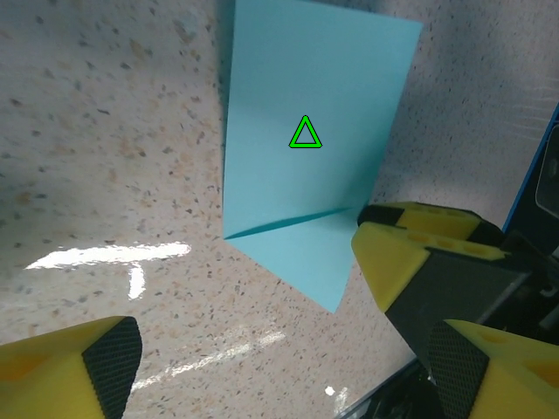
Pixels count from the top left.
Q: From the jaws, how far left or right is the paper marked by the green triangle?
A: The horizontal offset in the image from the tool tip to the paper marked by the green triangle is 0.9 centimeters to the right.
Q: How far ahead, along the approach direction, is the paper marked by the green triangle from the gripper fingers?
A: Along where the gripper points, the separation between its tips and the paper marked by the green triangle is 9.0 centimeters.
